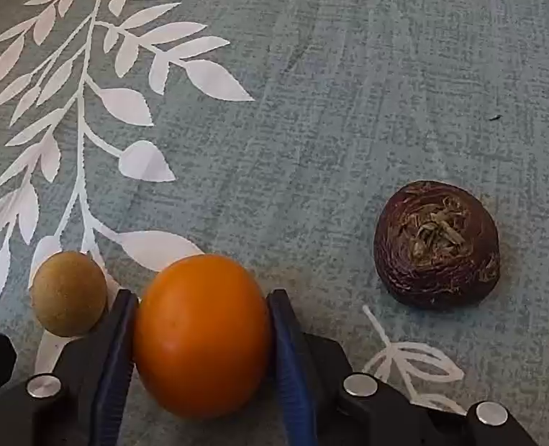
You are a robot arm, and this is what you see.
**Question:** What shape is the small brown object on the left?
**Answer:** It is round, like a ball.

**Question:** So how far away from us is pixel x=456, y=135 in this picture, in cm? No need to be exact. Say it as you would aloud.
**Answer:** sixteen centimetres

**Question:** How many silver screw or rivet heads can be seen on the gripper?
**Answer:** There are three silver heads visible.

**Question:** So how far away from us is the orange located at x=203, y=344 in this picture, in cm? No need to be exact. Say it as you would aloud.
**Answer:** ten centimetres

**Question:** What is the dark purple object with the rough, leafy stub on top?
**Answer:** A beetroot

**Question:** Guess how far pixel x=322, y=391 is from the lens. Report lengths in cm. No need to be exact. Say it as you would aloud.
**Answer:** eight centimetres

